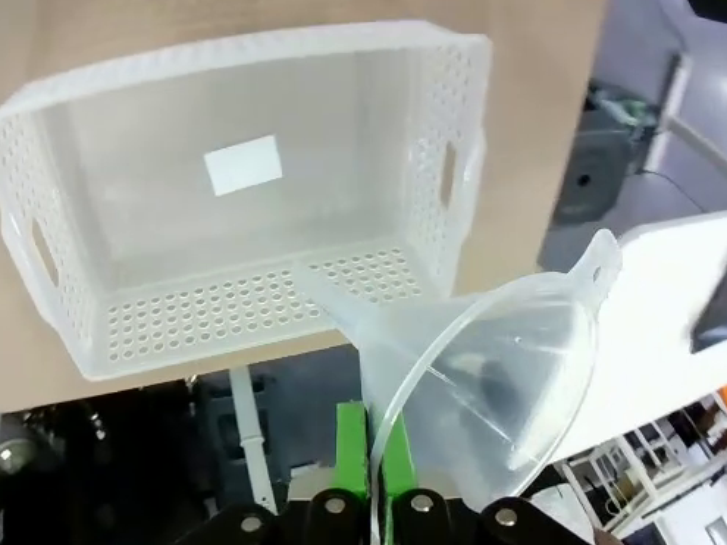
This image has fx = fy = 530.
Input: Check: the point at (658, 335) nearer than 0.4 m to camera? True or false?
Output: false
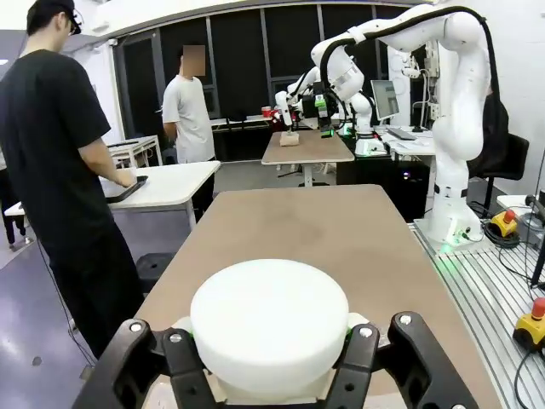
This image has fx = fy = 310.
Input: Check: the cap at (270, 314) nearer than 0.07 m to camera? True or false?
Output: false
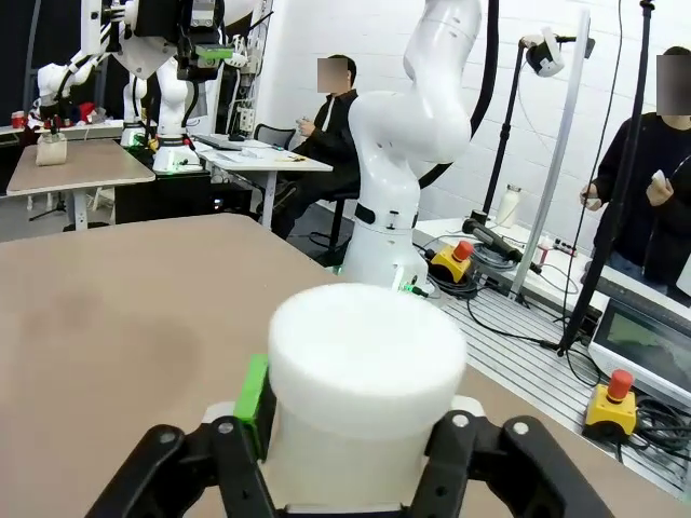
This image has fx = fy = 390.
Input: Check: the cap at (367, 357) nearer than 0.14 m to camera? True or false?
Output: true
